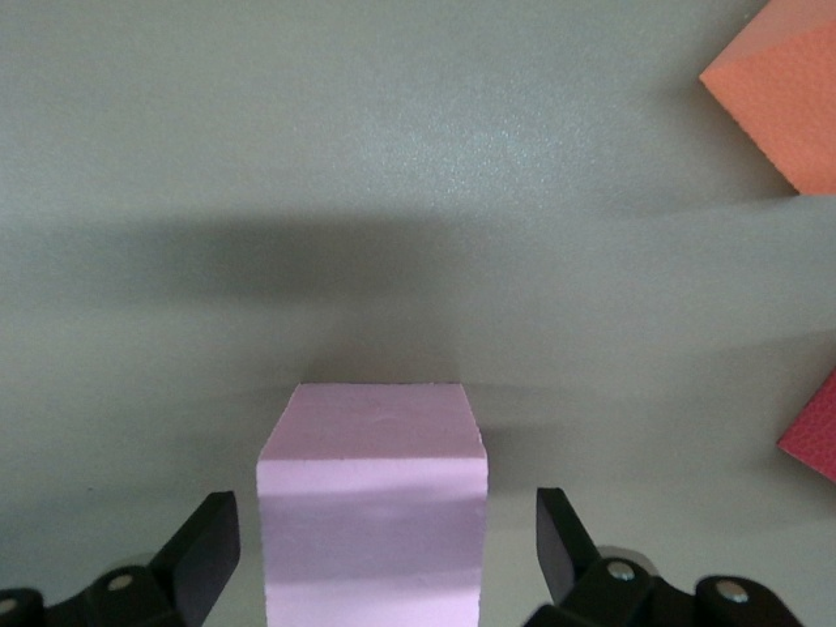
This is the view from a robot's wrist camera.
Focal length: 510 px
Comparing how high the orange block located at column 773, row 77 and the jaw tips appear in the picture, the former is higher.
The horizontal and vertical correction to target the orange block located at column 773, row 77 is 10.9cm right and 12.8cm up.
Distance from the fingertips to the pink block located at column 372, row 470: 4.3cm.
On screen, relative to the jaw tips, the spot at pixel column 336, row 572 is lower.
